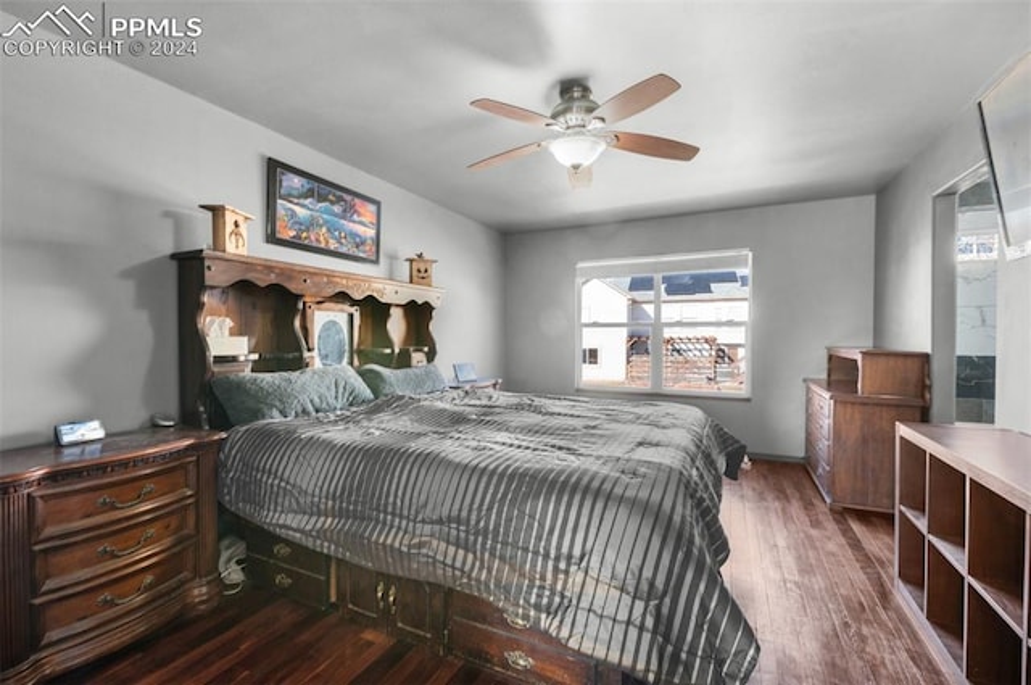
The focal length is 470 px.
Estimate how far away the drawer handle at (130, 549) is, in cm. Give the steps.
Endpoints: (97, 553), (155, 533)
Physical size ≈ 24.7 cm
Apparent size = √((155 - 97)² + (553 - 533)²) = 61 px
Depth = focal length × physical size / apparent size = 470 × 24.7 / 61 = 190.3 cm
